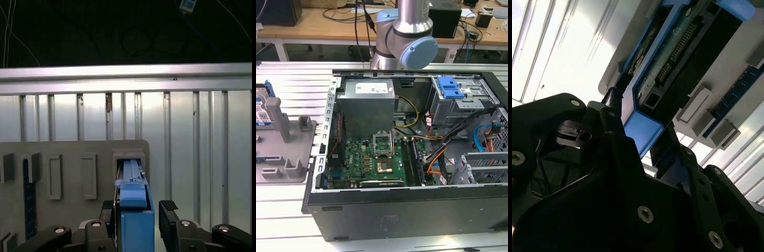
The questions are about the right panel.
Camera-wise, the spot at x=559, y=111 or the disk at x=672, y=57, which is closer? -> Closer: the spot at x=559, y=111
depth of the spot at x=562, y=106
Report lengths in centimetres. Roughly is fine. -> It's 10 cm away.
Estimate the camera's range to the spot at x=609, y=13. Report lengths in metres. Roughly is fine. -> Its depth is about 0.24 m.
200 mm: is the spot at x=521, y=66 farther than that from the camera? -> Yes
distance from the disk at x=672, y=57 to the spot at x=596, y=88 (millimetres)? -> 180 mm or so.
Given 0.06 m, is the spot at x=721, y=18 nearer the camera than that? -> No
